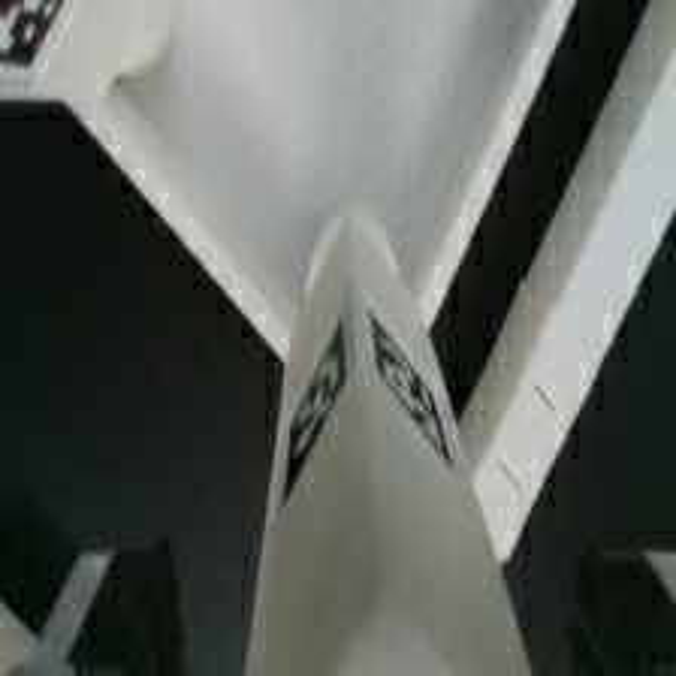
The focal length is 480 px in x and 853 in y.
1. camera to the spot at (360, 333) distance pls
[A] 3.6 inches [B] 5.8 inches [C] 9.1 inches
[A]
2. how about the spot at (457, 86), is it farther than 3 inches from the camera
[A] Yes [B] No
[A]
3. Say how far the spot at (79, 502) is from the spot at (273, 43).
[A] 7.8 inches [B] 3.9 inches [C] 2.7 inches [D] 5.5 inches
[D]
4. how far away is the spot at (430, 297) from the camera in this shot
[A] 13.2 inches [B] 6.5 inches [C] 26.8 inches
[B]
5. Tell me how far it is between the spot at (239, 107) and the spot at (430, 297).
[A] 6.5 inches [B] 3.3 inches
[B]
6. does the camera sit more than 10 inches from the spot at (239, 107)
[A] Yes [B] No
[B]
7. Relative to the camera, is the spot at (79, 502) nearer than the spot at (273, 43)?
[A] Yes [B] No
[B]
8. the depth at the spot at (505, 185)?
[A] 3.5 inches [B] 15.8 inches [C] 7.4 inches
[C]
